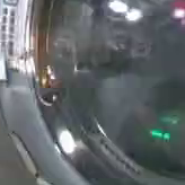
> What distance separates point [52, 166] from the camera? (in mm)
491
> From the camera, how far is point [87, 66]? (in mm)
537
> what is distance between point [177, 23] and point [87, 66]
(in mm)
136
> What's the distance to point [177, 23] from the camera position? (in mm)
509
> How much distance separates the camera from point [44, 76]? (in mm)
518
